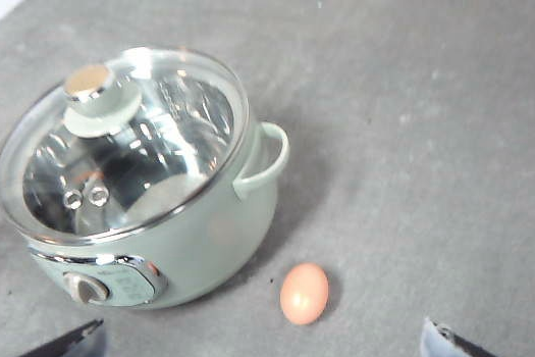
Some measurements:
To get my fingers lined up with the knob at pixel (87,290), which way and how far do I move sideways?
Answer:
Around 15.8 centimeters to the left.
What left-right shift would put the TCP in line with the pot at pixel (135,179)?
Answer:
Should be 15.5 centimeters to the left.
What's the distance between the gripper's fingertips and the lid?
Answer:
Around 41.7 centimeters to the lid.
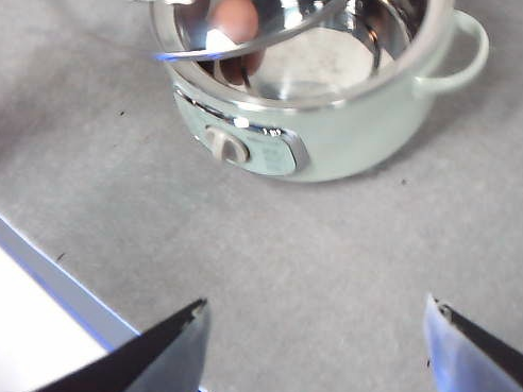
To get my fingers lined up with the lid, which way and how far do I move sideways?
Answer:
Around 10.0 centimeters to the left.
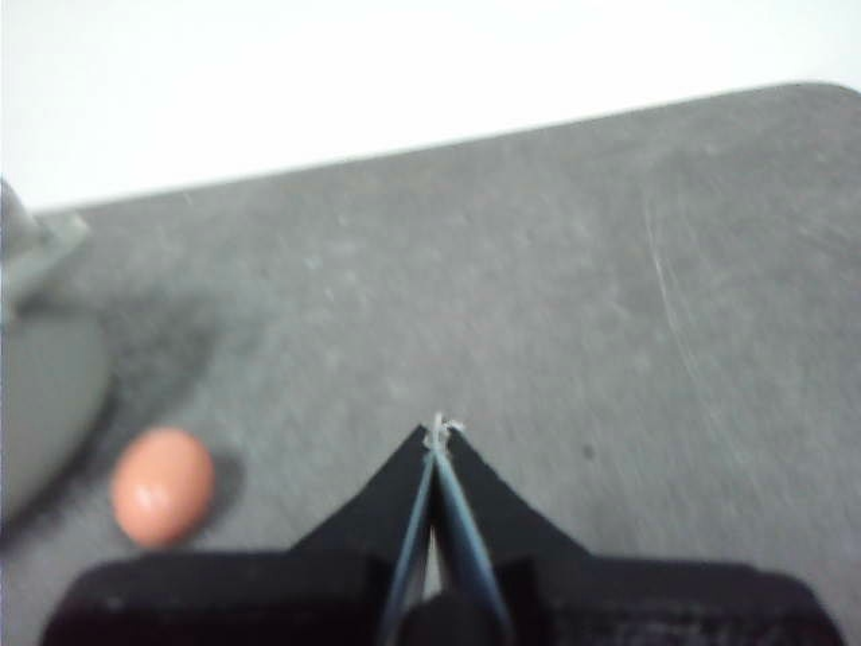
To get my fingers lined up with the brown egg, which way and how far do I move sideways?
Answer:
Around 12.7 centimeters to the left.
